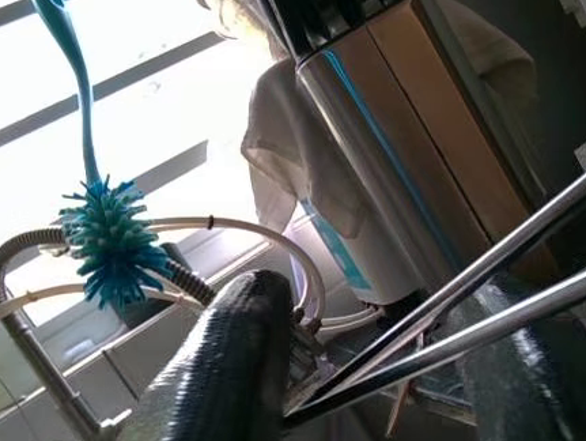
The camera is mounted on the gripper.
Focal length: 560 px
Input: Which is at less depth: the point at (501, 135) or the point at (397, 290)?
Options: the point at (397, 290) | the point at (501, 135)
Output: the point at (501, 135)
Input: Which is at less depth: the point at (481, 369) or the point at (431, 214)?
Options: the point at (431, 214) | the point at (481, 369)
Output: the point at (481, 369)
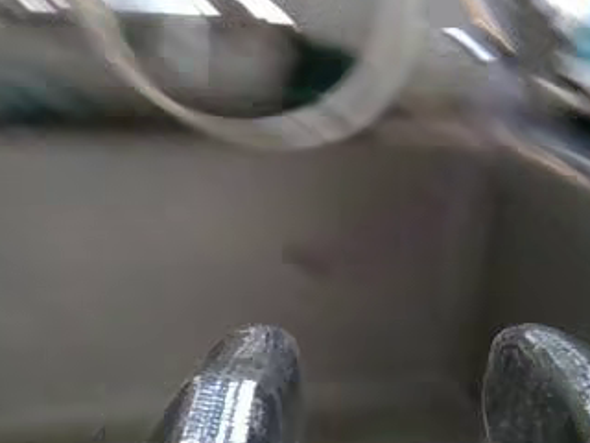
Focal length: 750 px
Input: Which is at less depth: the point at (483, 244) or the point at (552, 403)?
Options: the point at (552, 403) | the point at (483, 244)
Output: the point at (552, 403)
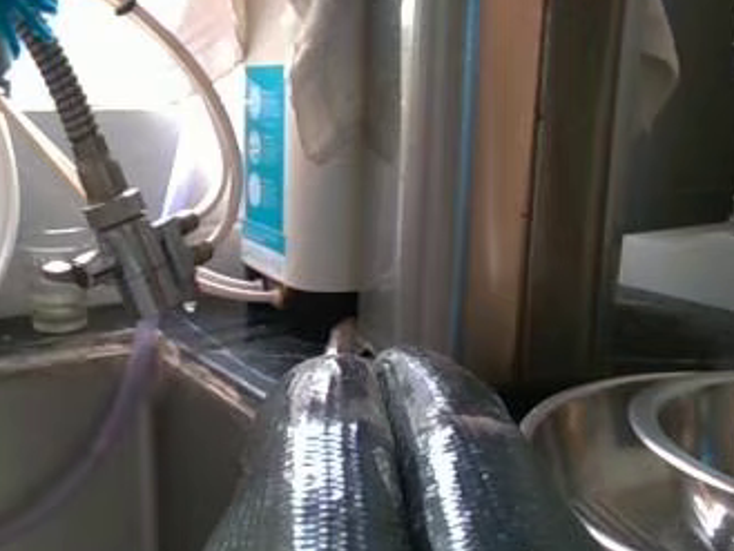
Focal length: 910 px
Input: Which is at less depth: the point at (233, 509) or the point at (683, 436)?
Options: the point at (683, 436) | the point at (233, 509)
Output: the point at (233, 509)
